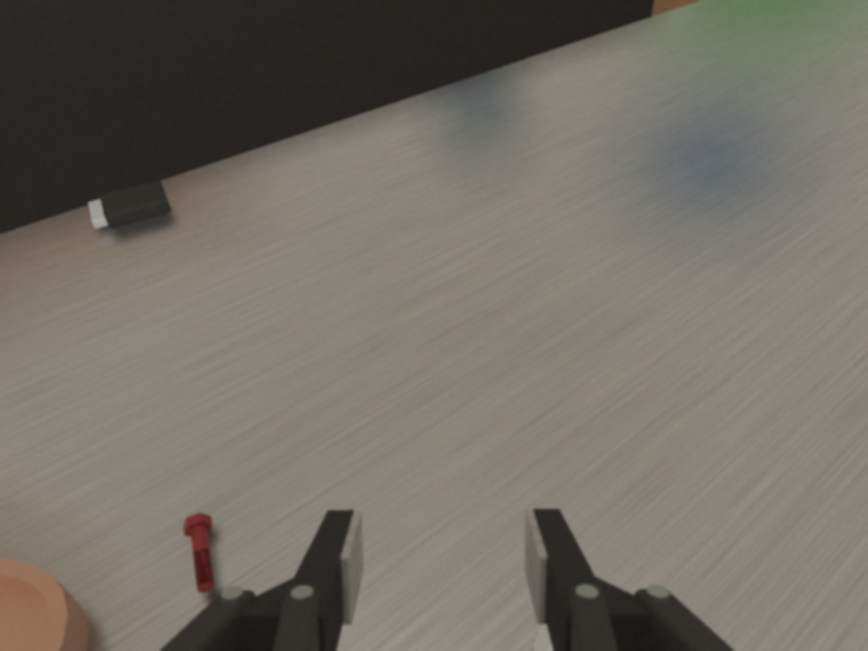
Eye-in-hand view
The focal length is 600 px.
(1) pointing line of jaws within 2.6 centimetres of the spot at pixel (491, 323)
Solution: no
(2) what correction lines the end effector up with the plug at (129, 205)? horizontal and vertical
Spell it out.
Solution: twenty-one centimetres to the left; ten centimetres up
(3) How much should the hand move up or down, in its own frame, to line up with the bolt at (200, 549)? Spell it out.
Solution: three centimetres down
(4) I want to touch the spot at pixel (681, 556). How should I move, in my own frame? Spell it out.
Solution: nine centimetres to the right; three centimetres down; four centimetres forward
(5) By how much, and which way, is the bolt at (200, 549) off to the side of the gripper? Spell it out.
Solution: nine centimetres to the left
